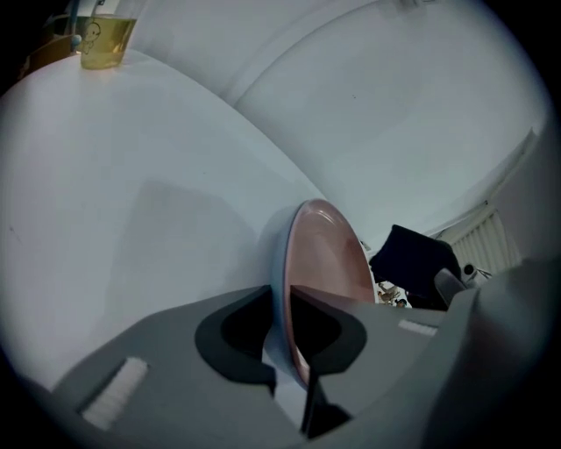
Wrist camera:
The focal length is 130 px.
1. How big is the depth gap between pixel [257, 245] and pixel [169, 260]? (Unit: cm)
6.3
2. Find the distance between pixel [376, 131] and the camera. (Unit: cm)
27.4
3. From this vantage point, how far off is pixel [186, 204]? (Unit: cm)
9.2
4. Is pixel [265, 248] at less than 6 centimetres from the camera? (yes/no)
no
